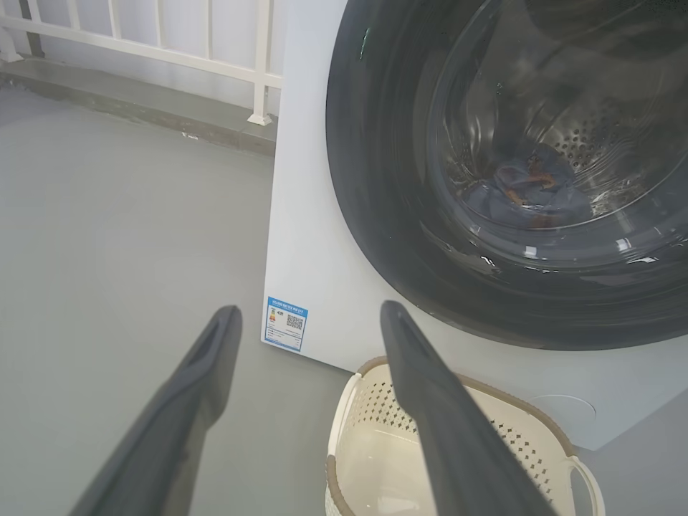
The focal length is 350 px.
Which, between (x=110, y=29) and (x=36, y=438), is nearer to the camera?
(x=36, y=438)

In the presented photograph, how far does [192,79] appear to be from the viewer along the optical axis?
1.113m

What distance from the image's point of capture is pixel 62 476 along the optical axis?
0.401m

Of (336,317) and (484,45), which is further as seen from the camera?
(336,317)

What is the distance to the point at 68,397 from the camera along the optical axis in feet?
1.555

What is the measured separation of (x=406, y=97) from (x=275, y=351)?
46.1cm

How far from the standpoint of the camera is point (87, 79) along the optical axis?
114.2 centimetres

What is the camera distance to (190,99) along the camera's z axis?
3.810 feet

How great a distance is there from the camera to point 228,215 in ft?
2.919

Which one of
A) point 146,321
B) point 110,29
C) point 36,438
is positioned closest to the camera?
point 36,438

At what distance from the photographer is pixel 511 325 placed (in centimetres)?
39.1

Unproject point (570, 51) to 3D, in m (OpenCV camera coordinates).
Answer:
(0.205, -0.187, 0.315)

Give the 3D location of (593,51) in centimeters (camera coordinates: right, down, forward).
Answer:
(22.5, -18.6, 31.3)

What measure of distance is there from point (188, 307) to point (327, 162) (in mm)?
433

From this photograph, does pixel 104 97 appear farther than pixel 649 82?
Yes

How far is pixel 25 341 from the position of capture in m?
0.523

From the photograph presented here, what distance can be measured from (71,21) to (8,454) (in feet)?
4.206

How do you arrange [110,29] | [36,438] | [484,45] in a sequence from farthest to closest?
[110,29] → [36,438] → [484,45]

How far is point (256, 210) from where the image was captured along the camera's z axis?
3.042ft

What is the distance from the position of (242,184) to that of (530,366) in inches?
32.88

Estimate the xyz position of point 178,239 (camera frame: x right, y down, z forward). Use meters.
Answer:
(-0.386, -0.042, 0.785)

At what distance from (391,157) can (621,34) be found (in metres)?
0.219

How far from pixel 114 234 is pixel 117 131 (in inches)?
23.51
